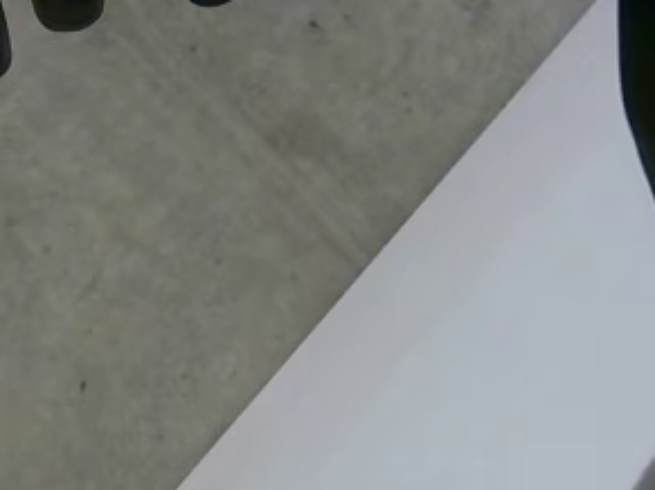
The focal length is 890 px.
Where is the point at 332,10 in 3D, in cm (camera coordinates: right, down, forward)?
(0.2, -17.3, 68.0)

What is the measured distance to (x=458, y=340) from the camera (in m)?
0.457

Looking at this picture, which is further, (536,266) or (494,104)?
(494,104)

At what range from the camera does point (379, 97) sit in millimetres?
692

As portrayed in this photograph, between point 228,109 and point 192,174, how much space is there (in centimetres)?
5.5

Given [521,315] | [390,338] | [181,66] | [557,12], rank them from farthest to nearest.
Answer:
[557,12] → [181,66] → [390,338] → [521,315]

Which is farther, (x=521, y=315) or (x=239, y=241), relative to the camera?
(x=239, y=241)

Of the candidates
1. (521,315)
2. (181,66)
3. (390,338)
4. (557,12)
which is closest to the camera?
(521,315)

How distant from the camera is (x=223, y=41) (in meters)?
0.648

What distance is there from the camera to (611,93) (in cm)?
57.0

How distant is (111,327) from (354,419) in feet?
0.697

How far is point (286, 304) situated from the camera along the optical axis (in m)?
0.655

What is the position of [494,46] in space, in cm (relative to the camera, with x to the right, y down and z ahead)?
(12.9, -15.5, 73.1)

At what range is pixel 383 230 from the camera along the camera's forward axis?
0.687m

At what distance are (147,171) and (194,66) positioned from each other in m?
0.084

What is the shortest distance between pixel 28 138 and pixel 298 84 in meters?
0.200

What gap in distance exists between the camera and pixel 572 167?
0.521 metres

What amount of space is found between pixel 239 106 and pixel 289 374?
196 mm

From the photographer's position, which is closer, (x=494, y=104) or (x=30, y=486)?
(x=30, y=486)

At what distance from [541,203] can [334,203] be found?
0.196 metres

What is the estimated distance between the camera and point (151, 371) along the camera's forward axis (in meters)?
0.614

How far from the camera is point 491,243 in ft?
1.723

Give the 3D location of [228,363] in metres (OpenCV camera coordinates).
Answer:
(-0.072, 0.086, 0.636)
